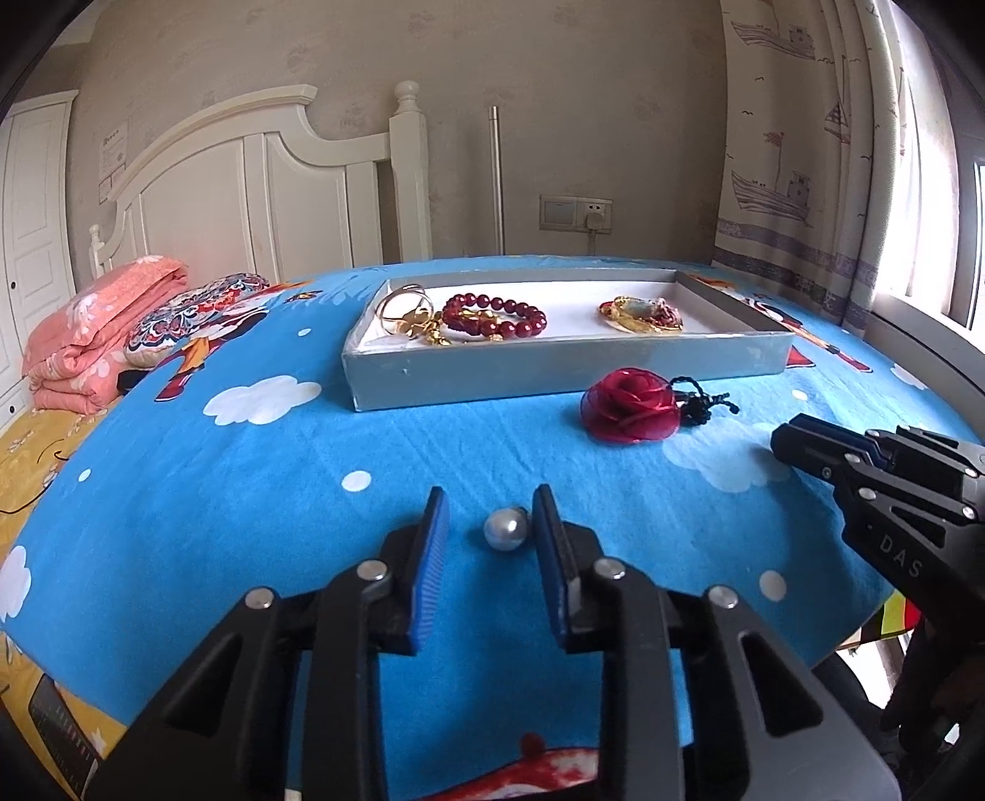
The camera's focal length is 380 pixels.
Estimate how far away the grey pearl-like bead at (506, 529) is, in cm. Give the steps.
Physical size ≈ 1.4 cm
Opposite edges: (506, 508), (506, 551)
Size in the image = 551 - 508 = 43 px
Distance from the camera = focal length * physical size / size in the image = 380 * 1.4 / 43 = 12.4 cm
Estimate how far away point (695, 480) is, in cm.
14.1
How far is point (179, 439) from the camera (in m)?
0.17
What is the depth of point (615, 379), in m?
0.17
